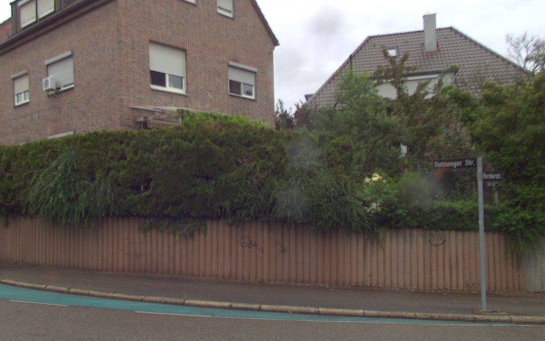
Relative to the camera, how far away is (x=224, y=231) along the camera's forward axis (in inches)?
577

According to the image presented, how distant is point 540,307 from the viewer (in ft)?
40.3

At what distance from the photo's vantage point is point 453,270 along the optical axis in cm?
1490

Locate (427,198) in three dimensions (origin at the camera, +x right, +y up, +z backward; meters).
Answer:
(3.96, -0.73, -14.88)

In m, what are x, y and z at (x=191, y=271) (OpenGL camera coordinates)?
(-2.21, -2.69, -14.65)

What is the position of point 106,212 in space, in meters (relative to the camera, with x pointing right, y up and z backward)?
(-4.71, -1.14, -15.04)

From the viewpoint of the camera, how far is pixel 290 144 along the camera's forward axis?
14480 millimetres

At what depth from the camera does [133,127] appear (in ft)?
59.2

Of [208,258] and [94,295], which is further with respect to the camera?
[208,258]

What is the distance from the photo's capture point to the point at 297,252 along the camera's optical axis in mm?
14537

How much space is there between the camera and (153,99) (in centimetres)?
1885

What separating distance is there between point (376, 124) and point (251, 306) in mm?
7597

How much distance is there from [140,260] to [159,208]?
5.32 ft

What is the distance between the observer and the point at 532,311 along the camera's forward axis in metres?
11.2

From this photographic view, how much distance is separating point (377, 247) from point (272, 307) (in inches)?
191

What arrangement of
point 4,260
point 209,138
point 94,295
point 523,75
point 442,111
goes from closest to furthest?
point 94,295, point 209,138, point 523,75, point 4,260, point 442,111

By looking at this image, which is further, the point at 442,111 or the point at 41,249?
the point at 442,111

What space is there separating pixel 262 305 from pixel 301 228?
13.1 feet

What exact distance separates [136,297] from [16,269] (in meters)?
6.50

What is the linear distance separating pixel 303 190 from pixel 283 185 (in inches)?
20.7

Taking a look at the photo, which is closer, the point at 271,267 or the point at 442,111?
the point at 271,267

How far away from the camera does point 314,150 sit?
14493mm

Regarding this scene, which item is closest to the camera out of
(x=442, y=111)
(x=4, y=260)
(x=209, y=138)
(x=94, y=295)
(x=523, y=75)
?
(x=94, y=295)
